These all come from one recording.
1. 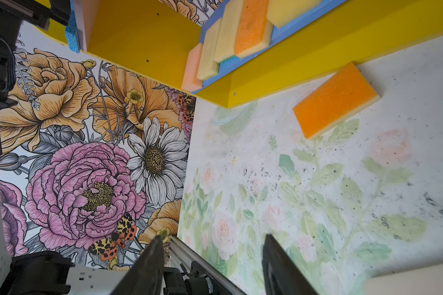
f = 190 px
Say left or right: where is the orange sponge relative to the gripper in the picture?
Right.
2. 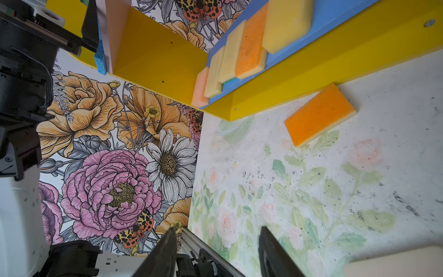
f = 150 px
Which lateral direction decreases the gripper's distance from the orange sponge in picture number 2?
Right.
